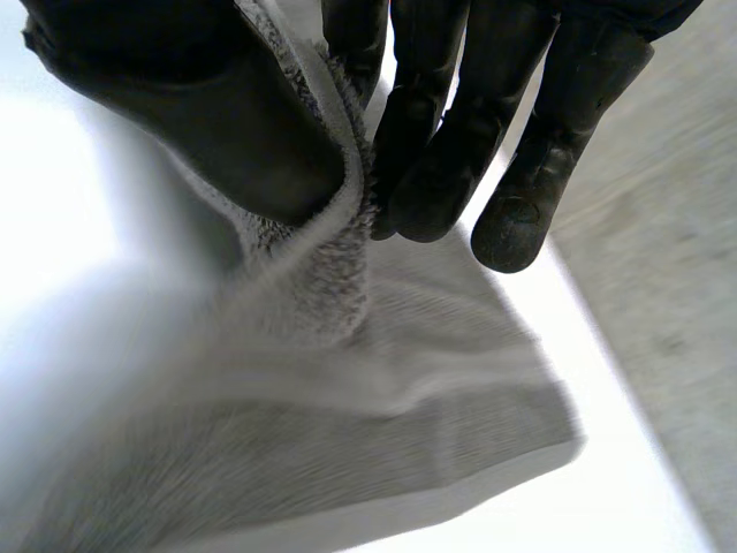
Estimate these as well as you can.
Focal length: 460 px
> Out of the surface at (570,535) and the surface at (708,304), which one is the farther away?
It's the surface at (708,304).
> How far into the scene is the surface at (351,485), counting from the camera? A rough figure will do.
Roughly 214 millimetres from the viewpoint.
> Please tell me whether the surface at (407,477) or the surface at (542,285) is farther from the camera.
The surface at (542,285) is farther.
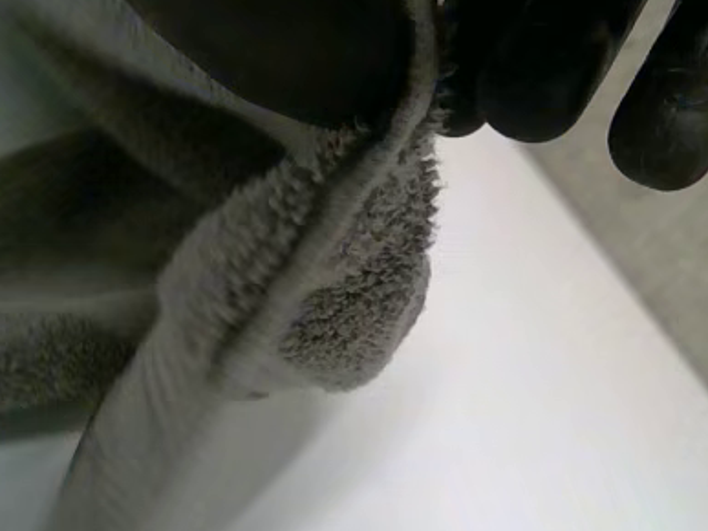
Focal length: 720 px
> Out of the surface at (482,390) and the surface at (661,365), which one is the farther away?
It's the surface at (661,365).
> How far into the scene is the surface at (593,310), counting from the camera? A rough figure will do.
Roughly 610 millimetres from the viewpoint.
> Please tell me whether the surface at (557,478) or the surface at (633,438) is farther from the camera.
The surface at (633,438) is farther.
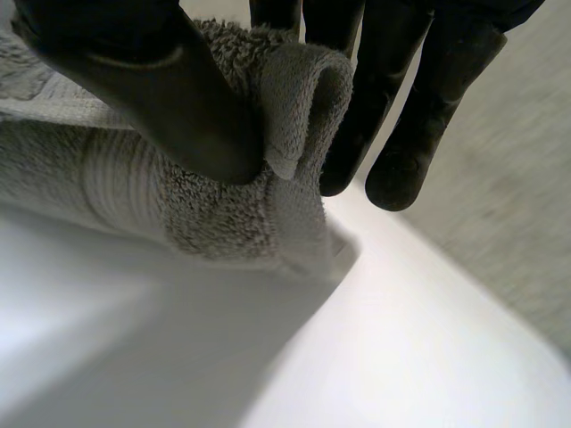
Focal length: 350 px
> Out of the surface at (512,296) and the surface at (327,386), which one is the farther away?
It's the surface at (512,296).
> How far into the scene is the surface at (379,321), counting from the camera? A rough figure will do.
Roughly 318 millimetres from the viewpoint.
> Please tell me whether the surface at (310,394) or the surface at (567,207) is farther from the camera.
The surface at (567,207) is farther.
